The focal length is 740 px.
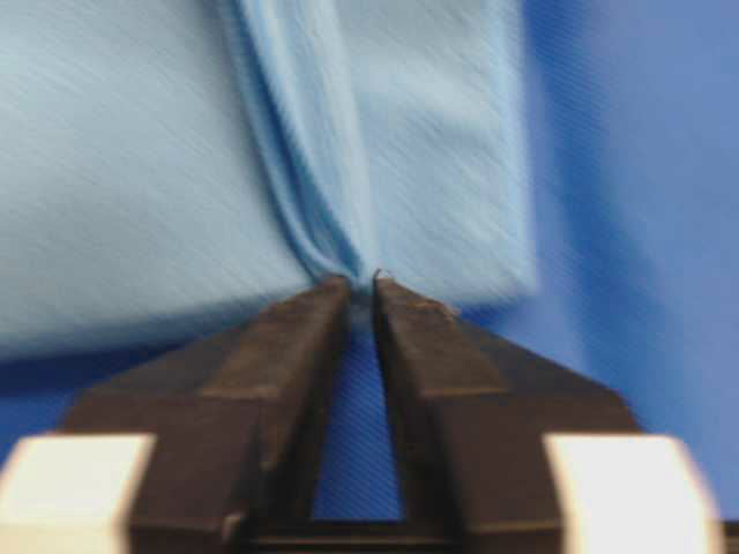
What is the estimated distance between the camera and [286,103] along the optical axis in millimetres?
166

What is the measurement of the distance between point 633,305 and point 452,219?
0.04 metres

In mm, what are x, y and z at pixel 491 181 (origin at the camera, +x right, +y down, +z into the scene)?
(31, -21, 171)

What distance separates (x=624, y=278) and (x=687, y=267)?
1.4 centimetres

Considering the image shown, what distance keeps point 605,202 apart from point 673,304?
0.03 meters

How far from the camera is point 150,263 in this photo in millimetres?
166

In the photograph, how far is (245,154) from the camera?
0.17 metres

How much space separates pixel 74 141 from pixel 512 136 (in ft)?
0.33

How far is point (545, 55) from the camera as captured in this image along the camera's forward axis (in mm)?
168

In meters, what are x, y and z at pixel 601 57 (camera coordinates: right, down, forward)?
(0.056, -0.049, 0.167)

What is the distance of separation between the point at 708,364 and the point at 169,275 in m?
0.12

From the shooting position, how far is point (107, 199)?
16.7cm

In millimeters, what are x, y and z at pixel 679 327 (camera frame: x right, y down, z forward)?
(69, 12, 156)

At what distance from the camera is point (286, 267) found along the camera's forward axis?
166 mm

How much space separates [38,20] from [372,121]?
0.08 m

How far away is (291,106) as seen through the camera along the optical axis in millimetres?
166

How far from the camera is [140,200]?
0.17 metres

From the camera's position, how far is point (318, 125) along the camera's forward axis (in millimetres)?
168
